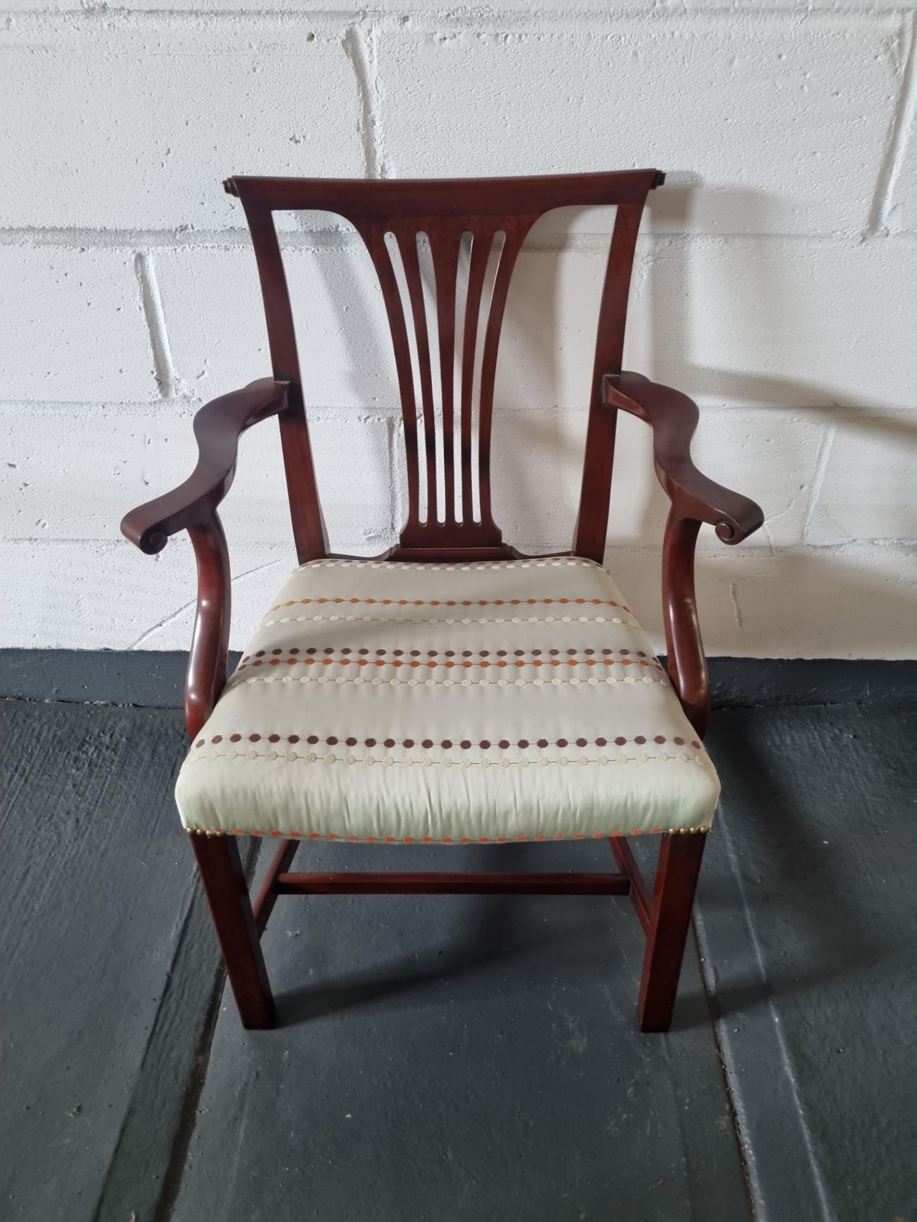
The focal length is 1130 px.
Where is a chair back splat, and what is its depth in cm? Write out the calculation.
Pixel: (467, 317)
Opposite edges: (442, 181), (456, 559)
Size in pixels = √((456 − 442)² + (559 − 181)²) = 378 px
Real size ≈ 42.2 cm
Depth = focal length × real size ÷ size in pixels = 1130 × 42.2 ÷ 378 = 126.2 cm
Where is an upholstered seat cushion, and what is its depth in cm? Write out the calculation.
Pixel: (447, 711)
Opposite edges: (209, 718), (682, 711)
Size in pixels = √((682 − 209)² + (718 − 711)²) = 473 px
Real size ≈ 44.3 cm
Depth = focal length × real size ÷ size in pixels = 1130 × 44.3 ÷ 473 = 105.8 cm
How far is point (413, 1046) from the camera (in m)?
1.243
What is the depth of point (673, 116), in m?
1.227
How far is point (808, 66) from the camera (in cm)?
120.1
